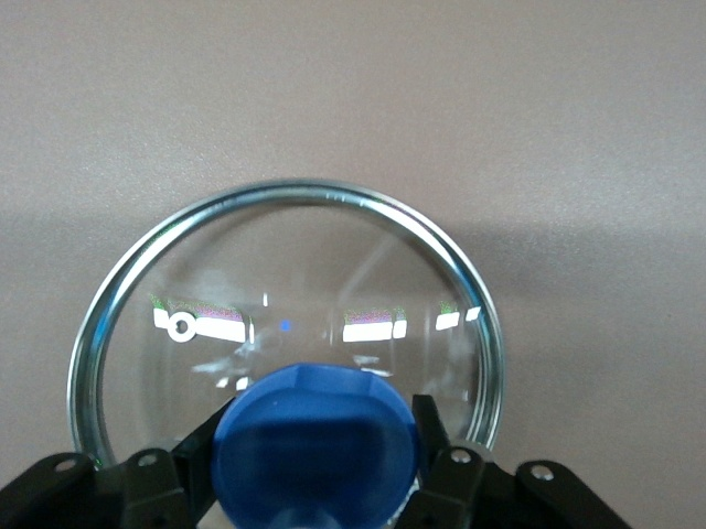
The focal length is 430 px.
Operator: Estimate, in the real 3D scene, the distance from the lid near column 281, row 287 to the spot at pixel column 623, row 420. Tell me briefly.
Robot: Estimated: 174 millimeters.
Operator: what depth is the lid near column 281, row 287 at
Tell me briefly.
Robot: Roughly 190 millimeters.
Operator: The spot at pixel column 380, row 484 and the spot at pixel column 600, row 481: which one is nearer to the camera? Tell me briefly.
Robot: The spot at pixel column 380, row 484.
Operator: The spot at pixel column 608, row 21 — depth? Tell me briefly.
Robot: About 184 millimeters from the camera.
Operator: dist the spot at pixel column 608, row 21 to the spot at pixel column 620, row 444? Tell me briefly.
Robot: Around 194 millimeters.
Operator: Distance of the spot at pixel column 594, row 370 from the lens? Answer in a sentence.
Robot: The depth is 200 millimeters.
